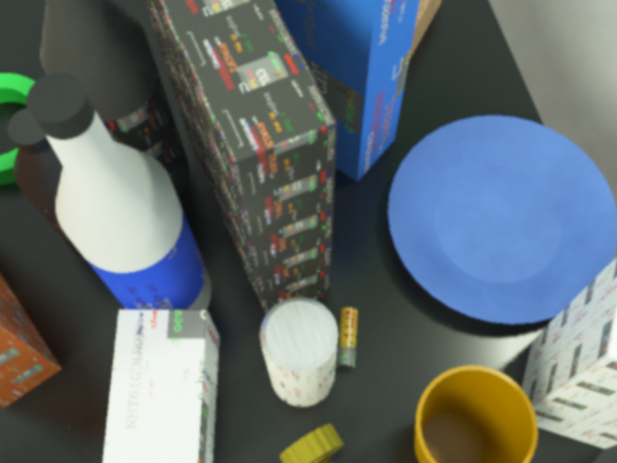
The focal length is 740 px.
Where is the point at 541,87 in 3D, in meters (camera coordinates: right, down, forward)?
(0.353, -0.217, 1.122)

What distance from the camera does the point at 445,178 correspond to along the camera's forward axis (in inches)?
27.09

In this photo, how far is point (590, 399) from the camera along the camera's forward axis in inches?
19.25

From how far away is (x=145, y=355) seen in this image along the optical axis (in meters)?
0.552

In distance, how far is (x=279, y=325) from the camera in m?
0.500

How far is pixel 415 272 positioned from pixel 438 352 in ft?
0.235

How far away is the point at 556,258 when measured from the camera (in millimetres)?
656

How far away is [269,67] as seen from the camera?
1.342 ft

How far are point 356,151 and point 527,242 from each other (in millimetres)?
176

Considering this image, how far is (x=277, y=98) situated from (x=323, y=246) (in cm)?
16.7

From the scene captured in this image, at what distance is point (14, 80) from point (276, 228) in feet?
1.249

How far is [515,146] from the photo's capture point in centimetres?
69.4

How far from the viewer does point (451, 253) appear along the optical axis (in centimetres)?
66.0

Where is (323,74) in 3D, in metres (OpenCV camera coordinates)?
(0.012, -0.123, 0.585)

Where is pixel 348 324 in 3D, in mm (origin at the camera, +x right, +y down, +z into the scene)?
(34, 79, 624)

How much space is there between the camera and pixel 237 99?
1.316ft
